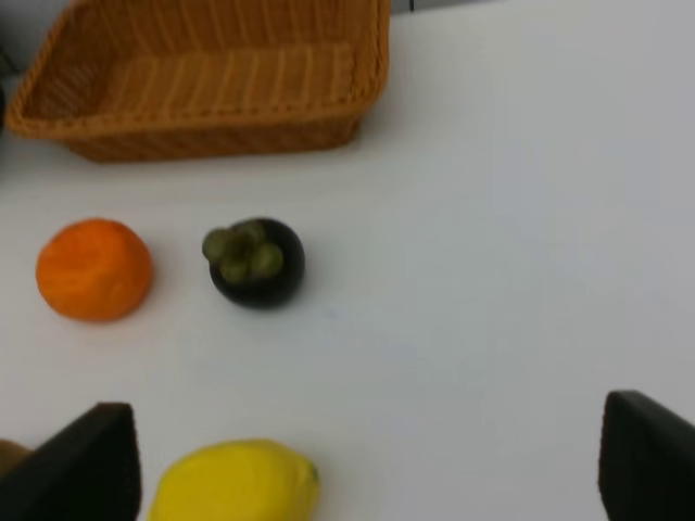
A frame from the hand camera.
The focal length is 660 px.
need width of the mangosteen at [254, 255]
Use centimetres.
6.0
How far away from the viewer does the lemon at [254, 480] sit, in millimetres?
314
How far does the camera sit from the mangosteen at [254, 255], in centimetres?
40.1
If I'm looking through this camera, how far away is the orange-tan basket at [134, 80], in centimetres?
62.8
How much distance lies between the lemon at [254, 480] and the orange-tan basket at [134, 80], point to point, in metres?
0.445
